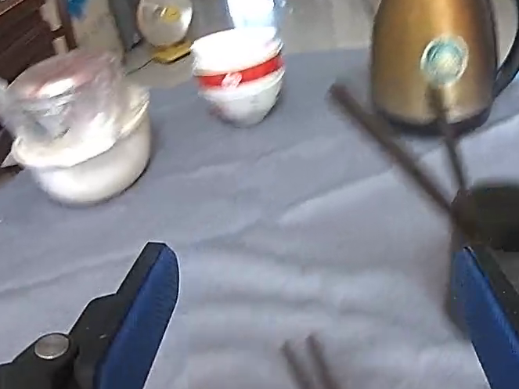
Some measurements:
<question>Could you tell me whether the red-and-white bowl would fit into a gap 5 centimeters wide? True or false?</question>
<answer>false</answer>
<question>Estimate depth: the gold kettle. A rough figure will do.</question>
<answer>The z-distance from the camera to the gold kettle is 51 centimeters.</answer>
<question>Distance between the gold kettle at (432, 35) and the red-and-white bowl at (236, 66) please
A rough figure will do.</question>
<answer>The estimated distance from the red-and-white bowl at (236, 66) to the gold kettle at (432, 35) is 24 centimeters.</answer>
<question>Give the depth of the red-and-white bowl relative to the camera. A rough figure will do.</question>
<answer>The range from the camera to the red-and-white bowl is 59 centimeters.</answer>
